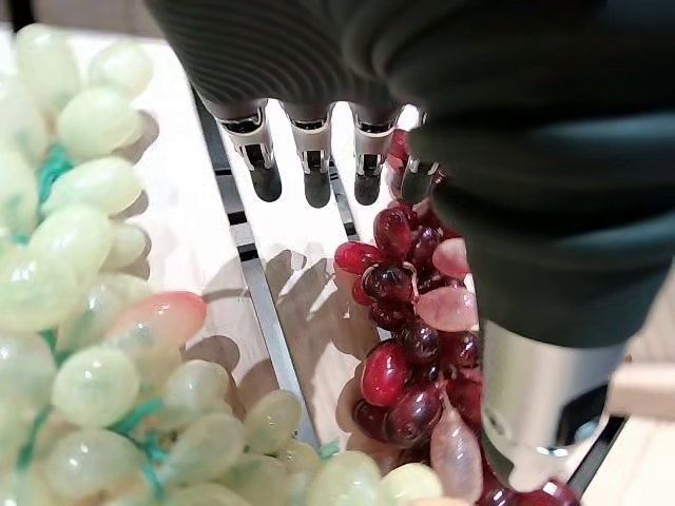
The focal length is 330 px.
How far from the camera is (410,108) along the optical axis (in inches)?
10.05

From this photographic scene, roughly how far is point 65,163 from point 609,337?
0.584ft

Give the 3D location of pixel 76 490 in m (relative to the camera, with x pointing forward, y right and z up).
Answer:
(0.091, -0.074, -0.060)

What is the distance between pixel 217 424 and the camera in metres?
0.107

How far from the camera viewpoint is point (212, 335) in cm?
15.5

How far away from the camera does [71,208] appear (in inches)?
4.46

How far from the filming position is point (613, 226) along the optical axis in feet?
0.147

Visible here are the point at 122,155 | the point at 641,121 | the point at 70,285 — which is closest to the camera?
the point at 641,121

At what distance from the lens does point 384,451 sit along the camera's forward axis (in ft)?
0.590

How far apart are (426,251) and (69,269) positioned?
0.146m

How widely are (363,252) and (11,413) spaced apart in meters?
0.149

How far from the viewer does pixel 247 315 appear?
6.52 inches

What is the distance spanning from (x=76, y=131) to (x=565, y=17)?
16.1 cm

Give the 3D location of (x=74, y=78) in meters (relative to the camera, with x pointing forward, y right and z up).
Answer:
(0.135, -0.110, 0.080)

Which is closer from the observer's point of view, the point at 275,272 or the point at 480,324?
the point at 480,324

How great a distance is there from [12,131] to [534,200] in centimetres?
16.4

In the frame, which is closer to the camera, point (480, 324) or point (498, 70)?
point (498, 70)

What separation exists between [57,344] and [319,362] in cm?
10.9

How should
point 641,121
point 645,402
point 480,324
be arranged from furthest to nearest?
1. point 645,402
2. point 480,324
3. point 641,121

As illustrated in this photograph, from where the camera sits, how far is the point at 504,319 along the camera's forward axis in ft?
0.197

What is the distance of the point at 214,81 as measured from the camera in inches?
2.97

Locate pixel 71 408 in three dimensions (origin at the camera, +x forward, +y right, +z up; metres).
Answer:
(0.091, -0.075, -0.037)
